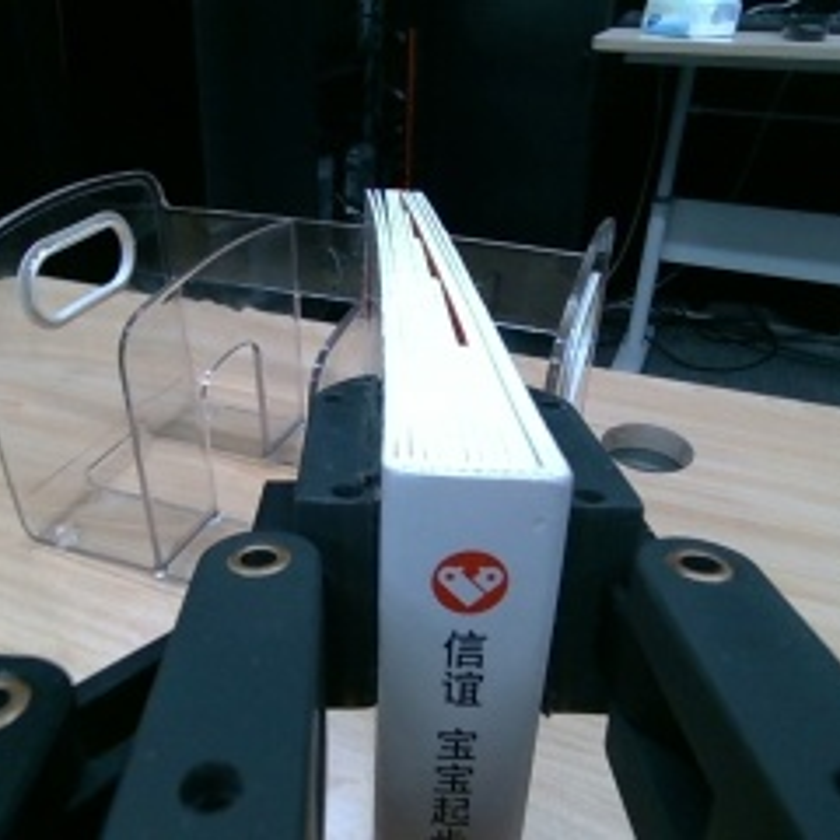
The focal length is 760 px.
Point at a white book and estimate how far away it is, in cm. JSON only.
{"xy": [474, 474], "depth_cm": 7.0}
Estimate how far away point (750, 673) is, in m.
0.06
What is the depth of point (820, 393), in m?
1.69
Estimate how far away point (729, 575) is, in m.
0.07
